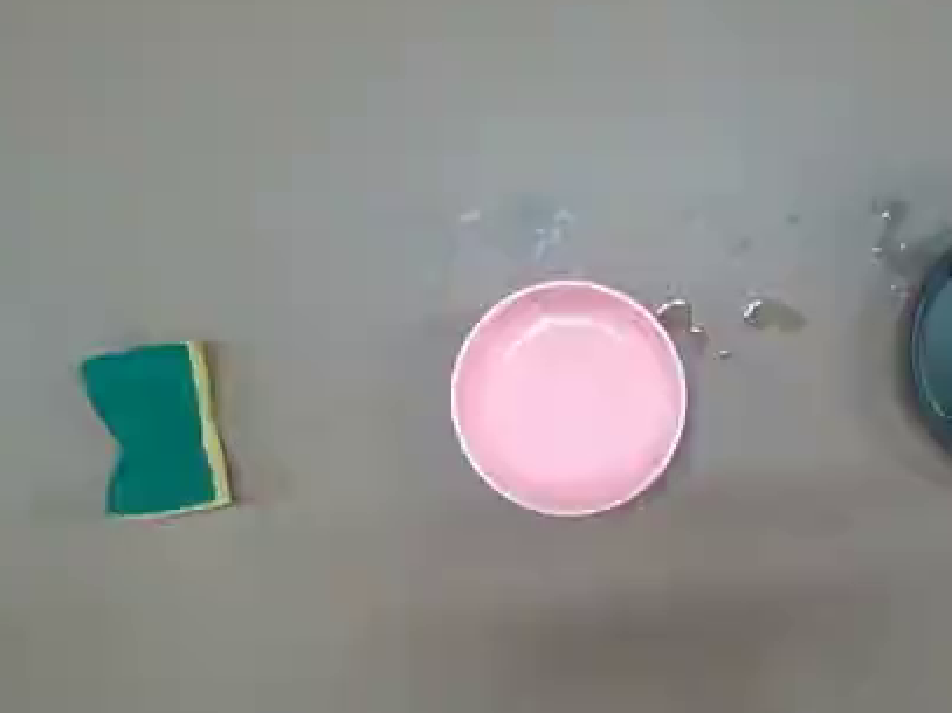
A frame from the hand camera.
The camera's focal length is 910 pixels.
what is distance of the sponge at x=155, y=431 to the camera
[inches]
Approximately 21.7 in.
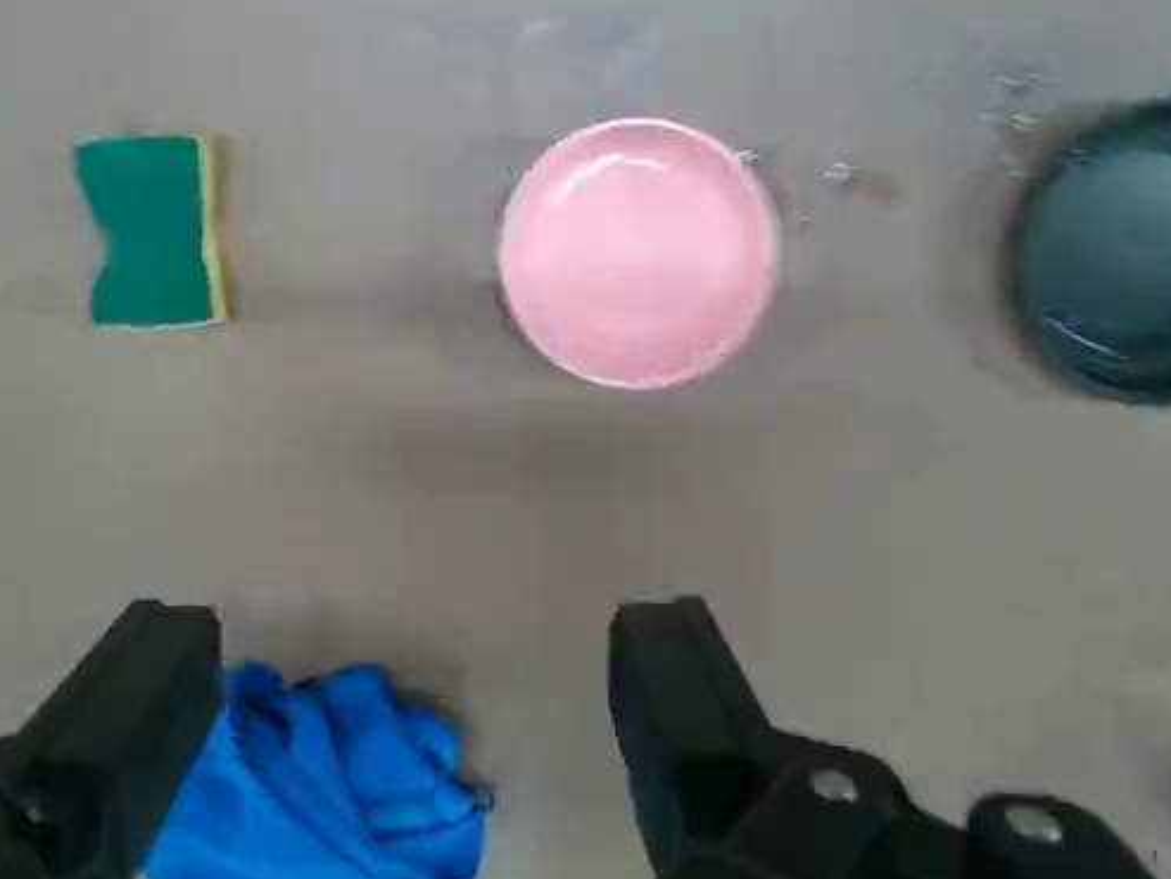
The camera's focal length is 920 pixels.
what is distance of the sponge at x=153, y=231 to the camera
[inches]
Approximately 19.4 in.
